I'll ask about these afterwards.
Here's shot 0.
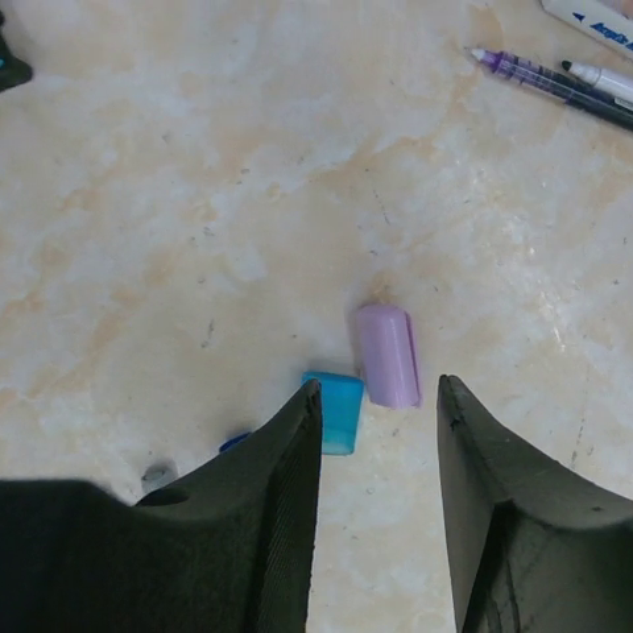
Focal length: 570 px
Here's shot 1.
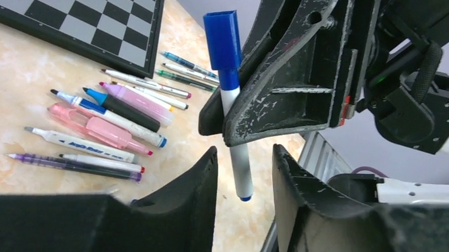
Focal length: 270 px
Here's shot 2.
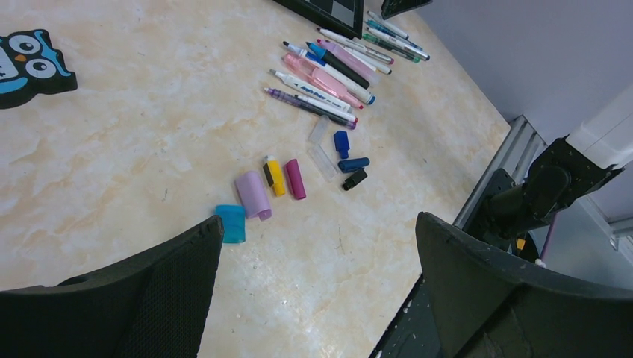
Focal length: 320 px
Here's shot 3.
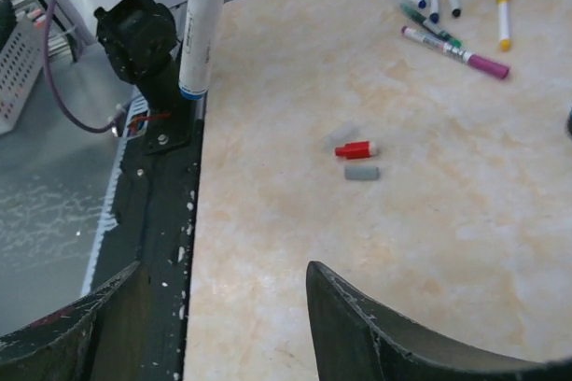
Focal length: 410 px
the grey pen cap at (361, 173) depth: 38 cm.
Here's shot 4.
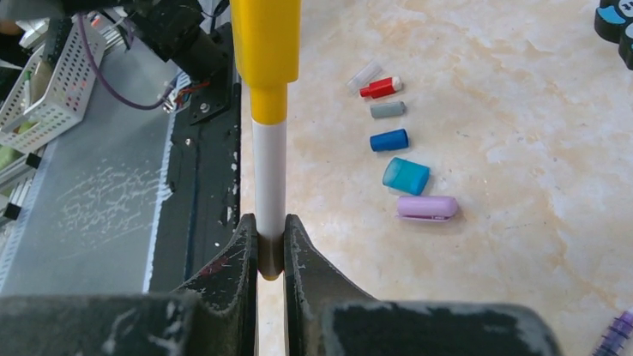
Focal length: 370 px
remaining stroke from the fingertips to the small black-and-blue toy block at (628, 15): 17 cm.
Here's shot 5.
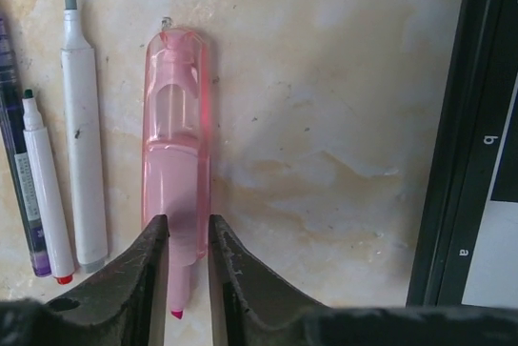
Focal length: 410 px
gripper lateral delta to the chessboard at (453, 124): Right by 7 cm.
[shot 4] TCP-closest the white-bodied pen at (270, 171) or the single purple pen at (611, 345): The white-bodied pen.
